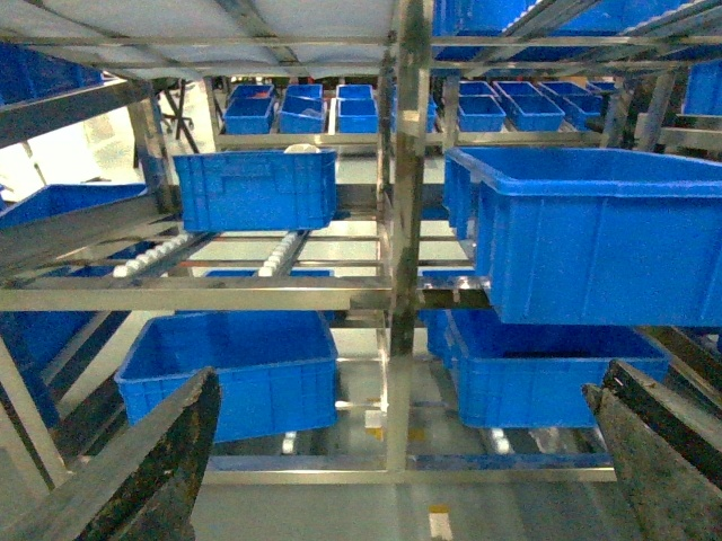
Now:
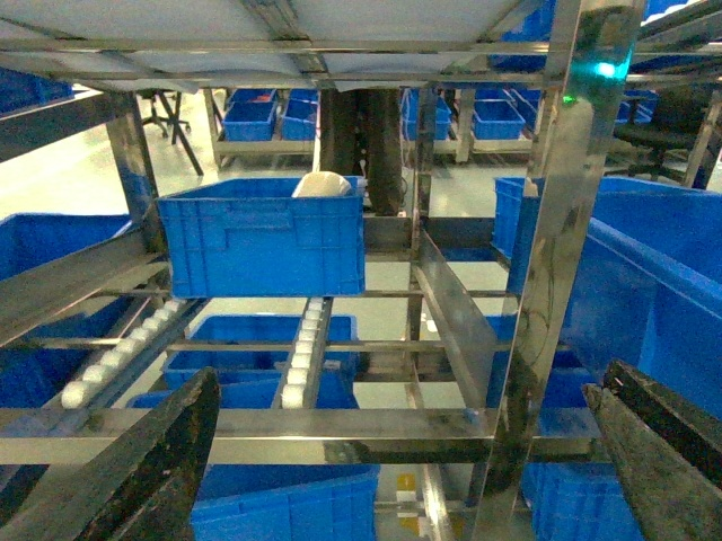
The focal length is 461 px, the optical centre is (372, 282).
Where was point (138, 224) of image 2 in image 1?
[153, 190]
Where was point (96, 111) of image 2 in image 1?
[120, 95]
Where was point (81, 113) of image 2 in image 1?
[109, 97]
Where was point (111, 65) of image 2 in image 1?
[137, 57]
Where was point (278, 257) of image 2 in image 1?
[261, 199]
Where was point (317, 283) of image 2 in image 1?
[291, 219]
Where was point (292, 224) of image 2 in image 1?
[272, 173]
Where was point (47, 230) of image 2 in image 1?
[77, 198]
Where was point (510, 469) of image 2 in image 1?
[406, 315]
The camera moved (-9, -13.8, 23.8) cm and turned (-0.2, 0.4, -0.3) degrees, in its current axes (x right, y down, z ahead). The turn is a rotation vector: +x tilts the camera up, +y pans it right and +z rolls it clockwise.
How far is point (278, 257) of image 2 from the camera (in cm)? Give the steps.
In image 1: (261, 199)
Lens distortion: small
Corrected for the turn = (261, 199) rotated by (0.2, -0.4, 0.3) degrees = (258, 197)
Disparity in y = 197 - 257 = -60 px
Pixels from centre = 197 - 282 = -85 px
Depth = (focal length * move down - pixels from centre * move ahead) / disparity = (461 * (-13.8) - (-85) * 23.8) / (-60) = (-6361.8 - (-2023)) / (-60) = -4338.8 / (-60) = 72.3 cm
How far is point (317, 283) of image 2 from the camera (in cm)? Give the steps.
In image 1: (291, 219)
Lens distortion: small
Corrected for the turn = (291, 219) rotated by (0.2, -0.4, 0.3) degrees = (288, 217)
Disparity in y = 217 - 283 = -66 px
Pixels from centre = 217 - 282 = -65 px
Depth = (focal length * move down - pixels from centre * move ahead) / disparity = (461 * (-13.8) - (-65) * 23.8) / (-66) = (-6361.8 - (-1547)) / (-66) = -4814.8 / (-66) = 73.0 cm
